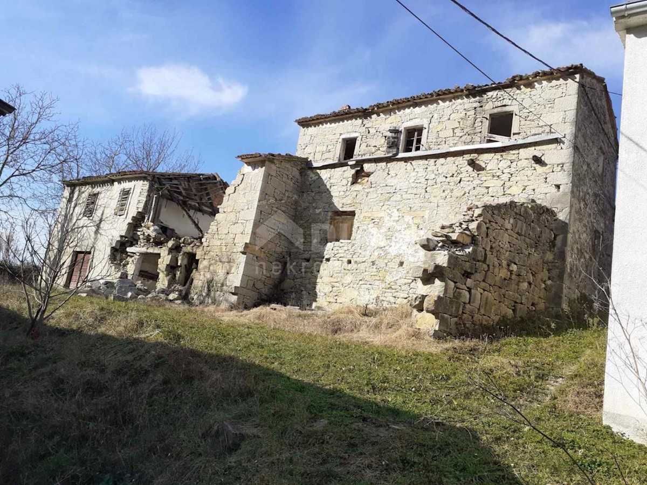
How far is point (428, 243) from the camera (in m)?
8.797
